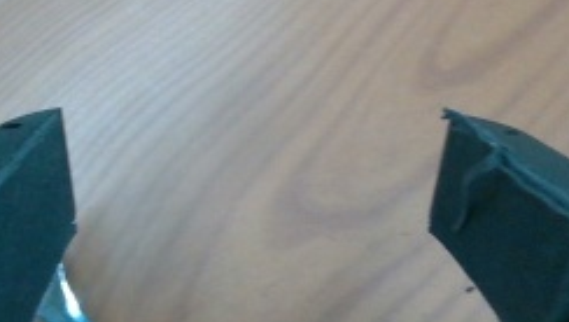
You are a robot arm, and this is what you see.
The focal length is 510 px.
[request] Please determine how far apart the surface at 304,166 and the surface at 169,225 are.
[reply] 0.045 m.
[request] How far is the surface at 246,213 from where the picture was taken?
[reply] 0.145 m.
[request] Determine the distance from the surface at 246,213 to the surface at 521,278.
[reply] 0.077 m.
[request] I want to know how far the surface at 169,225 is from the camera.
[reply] 0.137 m.
